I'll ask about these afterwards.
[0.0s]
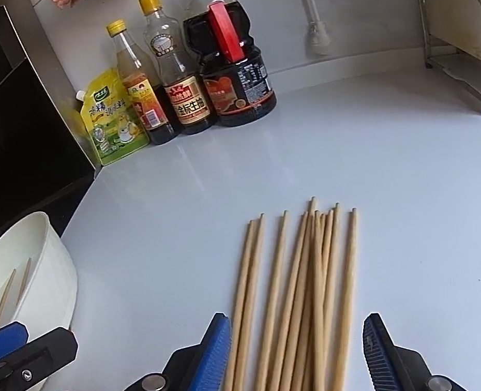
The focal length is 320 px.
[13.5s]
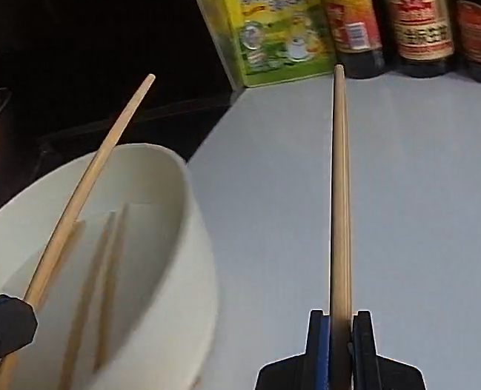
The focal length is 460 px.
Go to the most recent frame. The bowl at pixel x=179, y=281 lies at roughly 9 inches from the camera.
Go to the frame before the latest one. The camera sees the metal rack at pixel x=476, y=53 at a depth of 12 inches.
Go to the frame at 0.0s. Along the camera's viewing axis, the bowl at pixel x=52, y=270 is 11 inches out.
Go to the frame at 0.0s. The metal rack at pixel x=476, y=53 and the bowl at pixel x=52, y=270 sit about 22 inches from each other.
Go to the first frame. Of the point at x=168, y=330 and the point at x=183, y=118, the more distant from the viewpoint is the point at x=183, y=118.
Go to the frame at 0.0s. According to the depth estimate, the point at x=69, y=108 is 22 inches from the camera.
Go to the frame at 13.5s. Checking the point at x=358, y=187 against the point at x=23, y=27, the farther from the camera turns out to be the point at x=23, y=27.
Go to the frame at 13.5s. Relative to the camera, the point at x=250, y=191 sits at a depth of 16 inches.
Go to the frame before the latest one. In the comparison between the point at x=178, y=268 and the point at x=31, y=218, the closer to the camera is the point at x=178, y=268.
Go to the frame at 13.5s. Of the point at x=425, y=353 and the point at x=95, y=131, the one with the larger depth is the point at x=95, y=131.
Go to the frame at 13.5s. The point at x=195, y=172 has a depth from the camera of 19 inches.
